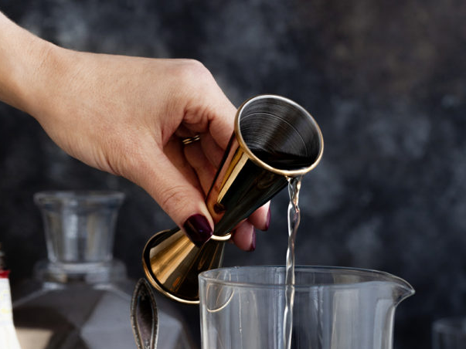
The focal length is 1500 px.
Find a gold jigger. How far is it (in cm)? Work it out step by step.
Location: (238, 188)
Edge pixels: (160, 290), (301, 106)
Span in pixels = sqrt((301 - 160)^2 + (290 - 106)^2) = 232 px
Real span ≈ 11.0 cm
Distance = focal length * real span / span in pixels = 1500 * 11.0 / 232 = 71.1 cm
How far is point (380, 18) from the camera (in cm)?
106.0
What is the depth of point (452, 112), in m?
1.078
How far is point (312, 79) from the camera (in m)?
1.056
